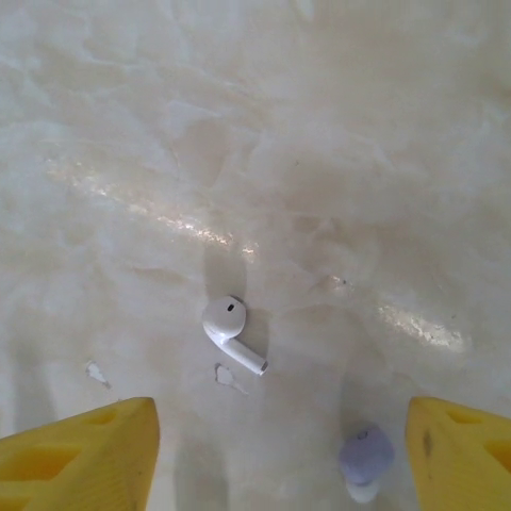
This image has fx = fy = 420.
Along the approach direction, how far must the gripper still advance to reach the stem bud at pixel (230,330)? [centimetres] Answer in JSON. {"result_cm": 5.9}
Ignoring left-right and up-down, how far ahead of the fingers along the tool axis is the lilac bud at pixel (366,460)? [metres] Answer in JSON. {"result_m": 0.036}
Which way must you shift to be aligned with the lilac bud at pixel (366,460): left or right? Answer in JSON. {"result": "right"}
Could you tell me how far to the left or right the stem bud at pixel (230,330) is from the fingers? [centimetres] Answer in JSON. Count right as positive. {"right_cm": -1.9}
